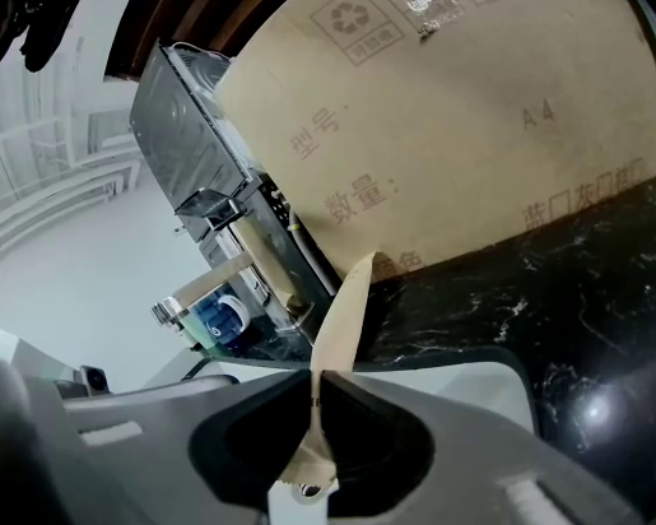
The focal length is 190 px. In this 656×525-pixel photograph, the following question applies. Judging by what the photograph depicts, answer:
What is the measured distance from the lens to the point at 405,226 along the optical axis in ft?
0.611

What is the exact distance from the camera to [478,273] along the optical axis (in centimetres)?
13.9

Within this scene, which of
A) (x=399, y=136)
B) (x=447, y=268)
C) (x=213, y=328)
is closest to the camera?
(x=399, y=136)

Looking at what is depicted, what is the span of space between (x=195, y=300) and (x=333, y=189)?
0.544ft

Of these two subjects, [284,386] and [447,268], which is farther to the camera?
[447,268]

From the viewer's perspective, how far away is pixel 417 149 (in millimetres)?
147

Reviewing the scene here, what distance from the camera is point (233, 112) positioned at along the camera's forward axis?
175mm

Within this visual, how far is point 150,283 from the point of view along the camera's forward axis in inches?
61.66

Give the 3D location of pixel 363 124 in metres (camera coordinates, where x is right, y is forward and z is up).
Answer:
(0.032, 0.149, 0.121)

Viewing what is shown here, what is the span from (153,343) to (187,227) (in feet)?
5.157

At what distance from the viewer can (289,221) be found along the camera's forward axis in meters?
0.563

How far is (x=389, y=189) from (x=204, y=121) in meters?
0.661

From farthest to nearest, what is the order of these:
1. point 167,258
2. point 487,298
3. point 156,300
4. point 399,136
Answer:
1. point 167,258
2. point 156,300
3. point 399,136
4. point 487,298

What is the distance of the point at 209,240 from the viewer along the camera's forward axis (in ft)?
2.362

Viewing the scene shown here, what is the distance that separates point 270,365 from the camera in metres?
0.195

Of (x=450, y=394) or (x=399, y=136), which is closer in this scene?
(x=450, y=394)

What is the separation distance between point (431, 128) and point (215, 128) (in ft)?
2.124

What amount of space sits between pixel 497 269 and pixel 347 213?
148 mm

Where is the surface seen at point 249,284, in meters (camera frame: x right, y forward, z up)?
(-0.092, 0.212, -0.025)

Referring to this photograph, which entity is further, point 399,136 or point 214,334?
point 214,334

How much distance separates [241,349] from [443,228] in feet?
0.985

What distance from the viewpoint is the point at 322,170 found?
0.185m

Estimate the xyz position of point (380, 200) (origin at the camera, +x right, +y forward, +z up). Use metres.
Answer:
(0.051, 0.182, 0.060)
